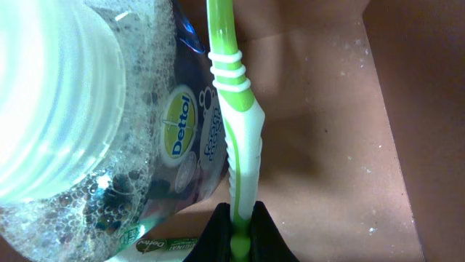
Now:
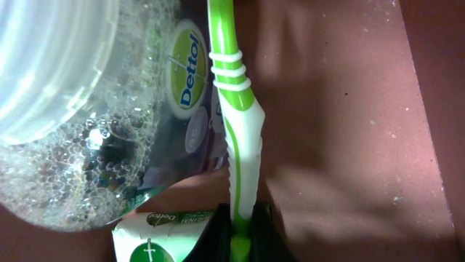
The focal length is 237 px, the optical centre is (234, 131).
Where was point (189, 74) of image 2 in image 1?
[181, 129]
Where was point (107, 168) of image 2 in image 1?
[106, 212]
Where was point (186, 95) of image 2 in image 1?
[177, 147]
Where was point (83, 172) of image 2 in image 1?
[84, 216]
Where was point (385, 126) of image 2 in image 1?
[361, 162]
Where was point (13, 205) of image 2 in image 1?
[20, 246]
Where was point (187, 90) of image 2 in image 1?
[178, 142]
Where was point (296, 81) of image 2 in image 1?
[281, 118]
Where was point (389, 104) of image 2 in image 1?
[364, 141]
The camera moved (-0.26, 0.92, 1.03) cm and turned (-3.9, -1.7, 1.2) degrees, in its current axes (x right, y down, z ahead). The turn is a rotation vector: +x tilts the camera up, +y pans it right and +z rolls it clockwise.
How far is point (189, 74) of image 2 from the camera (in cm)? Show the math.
Match in image 1: (181, 129)
Lens distortion: small
Corrected for the turn = (181, 129) rotated by (3.9, 1.7, -1.2) degrees = (188, 114)
Parallax in y = 114 − 74 = 40 px
Pixels from centre = 114 − 131 = -17 px
Depth = (focal length × move down − pixels from centre × move ahead) / parallax = (237 × 0.92 − (-17) × 1.03) / 40 = (218.04 − (-17.51)) / 40 = 235.55 / 40 = 5.9 cm
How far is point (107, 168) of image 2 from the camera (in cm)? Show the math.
Match in image 1: (106, 212)
Lens distortion: small
Corrected for the turn = (106, 212) rotated by (3.9, 1.7, -1.2) degrees = (119, 196)
Parallax in y = 196 − 168 = 28 px
Pixels from centre = 196 − 131 = 65 px
Depth = (focal length × move down − pixels from centre × move ahead) / parallax = (237 × 0.92 − 65 × 1.03) / 28 = (218.04 − 66.95) / 28 = 151.09 / 28 = 5.4 cm
